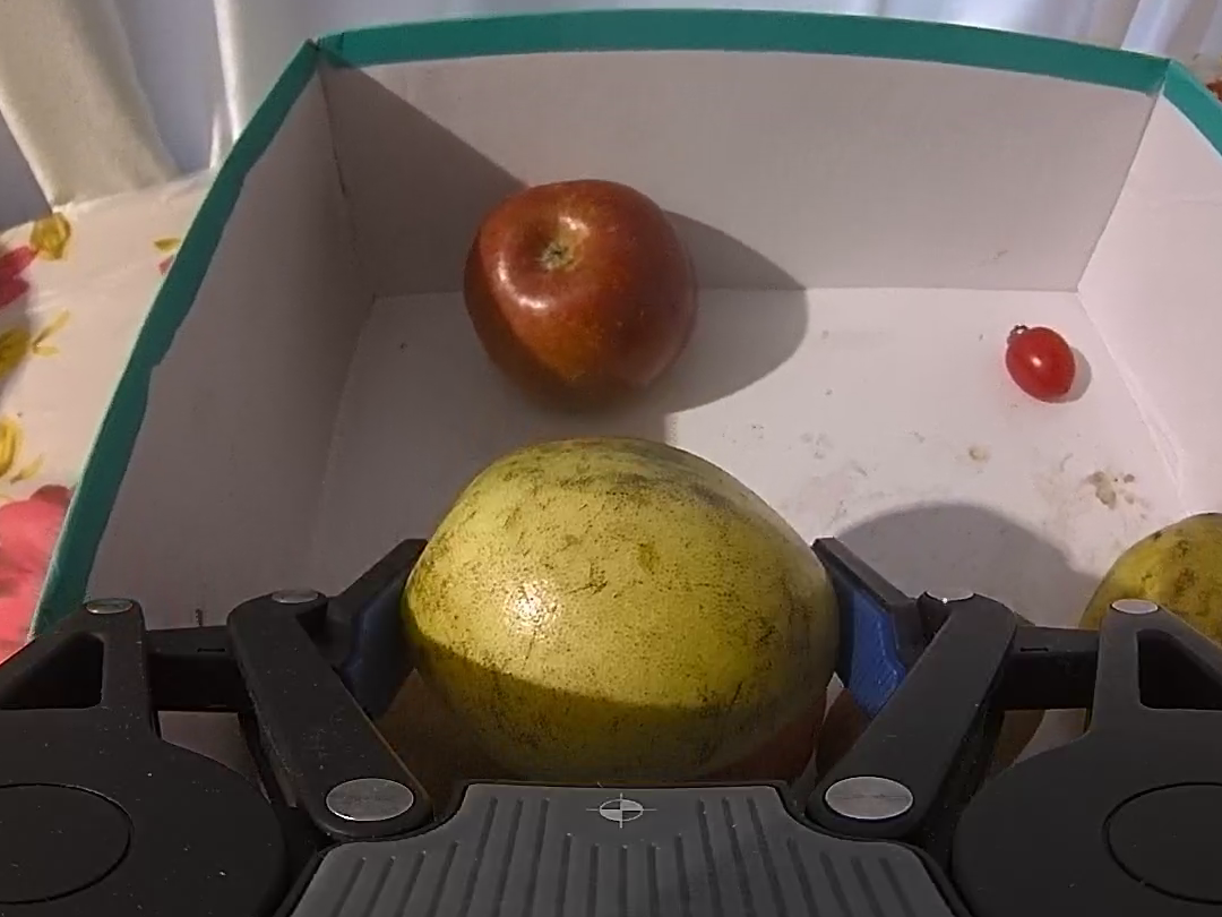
Q1. Which object is smaller, the cherry tomato at (1040, 362) or the red apple, in terms of real physical size?
A1. cherry tomato

Q2. In the camera's frame, what displacement brings the red apple at (581, 294) to where the large yellow-green fruit at (616, 598) is? Give left/right, up/down and forward/back. Answer in centimeters. Use signs: + is left and up and forward.
A2. -1.0, -4.4, -14.0

Q3. In this photo, with respect to the cherry tomato at (1040, 362), does the large yellow-green fruit at (616, 598) appear left or right?
A3. left

Q4. Someone wants to drag the cherry tomato at (1040, 362) to the teal box at (729, 37). Do they drag it right or left in the picture?
A4. left

Q5. to bring the large yellow-green fruit at (616, 598) to the cherry tomato at (1040, 362), closer to camera or farther from camera?
A5. farther

Q6. To get to the teal box at (729, 37), which way along the depth axis does the large yellow-green fruit at (616, 598) move, closer to the camera or farther from it?
A6. farther

